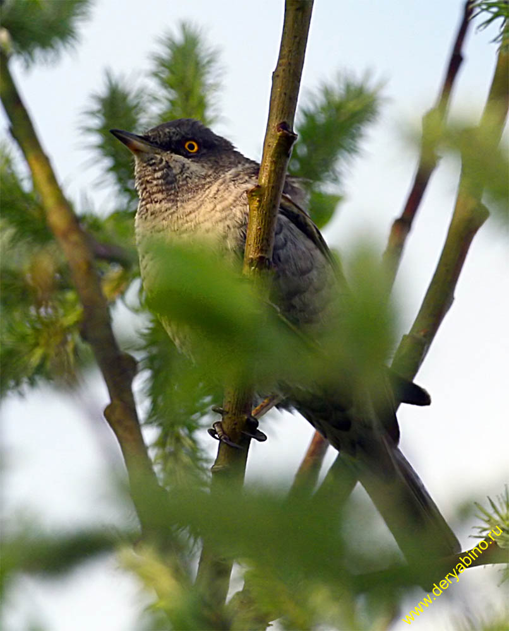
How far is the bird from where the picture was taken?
Approximately 35.2 centimetres
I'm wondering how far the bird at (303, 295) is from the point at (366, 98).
Approximately 5.9 centimetres
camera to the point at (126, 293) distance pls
Approximately 35.0 centimetres
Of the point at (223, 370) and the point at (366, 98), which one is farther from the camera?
The point at (366, 98)
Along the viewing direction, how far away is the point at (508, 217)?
Approximately 20.1 centimetres
